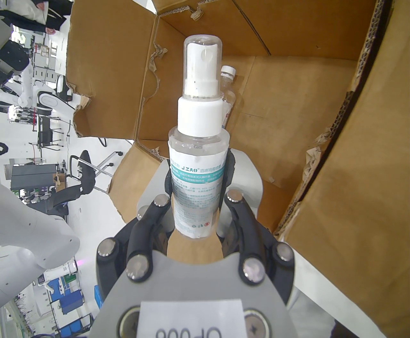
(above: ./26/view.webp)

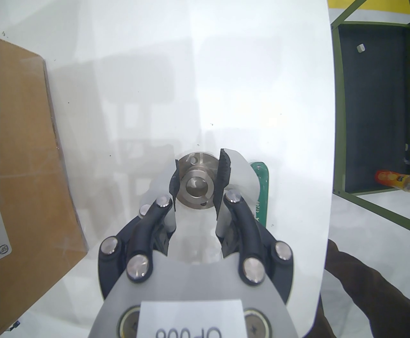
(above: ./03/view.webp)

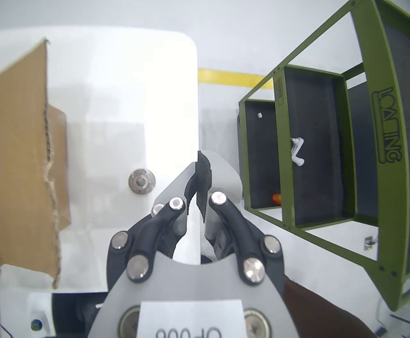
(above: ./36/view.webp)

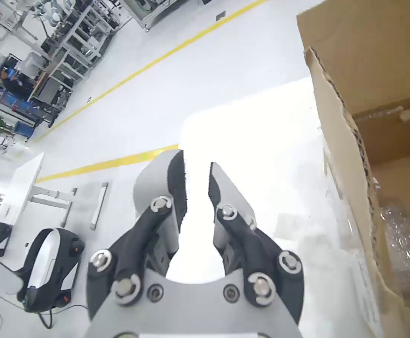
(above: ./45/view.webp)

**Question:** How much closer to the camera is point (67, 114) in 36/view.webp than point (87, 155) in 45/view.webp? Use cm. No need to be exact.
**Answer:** 204 cm

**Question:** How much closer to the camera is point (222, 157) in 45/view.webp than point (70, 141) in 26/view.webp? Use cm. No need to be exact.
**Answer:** 331 cm

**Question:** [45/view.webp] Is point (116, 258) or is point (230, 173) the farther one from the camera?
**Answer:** point (230, 173)

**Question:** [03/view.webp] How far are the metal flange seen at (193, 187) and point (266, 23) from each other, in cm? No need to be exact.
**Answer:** about 16 cm

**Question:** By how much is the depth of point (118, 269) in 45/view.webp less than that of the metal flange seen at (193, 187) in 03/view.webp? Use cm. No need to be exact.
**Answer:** 7 cm

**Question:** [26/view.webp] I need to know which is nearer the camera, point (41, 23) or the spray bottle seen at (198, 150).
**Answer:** the spray bottle seen at (198, 150)

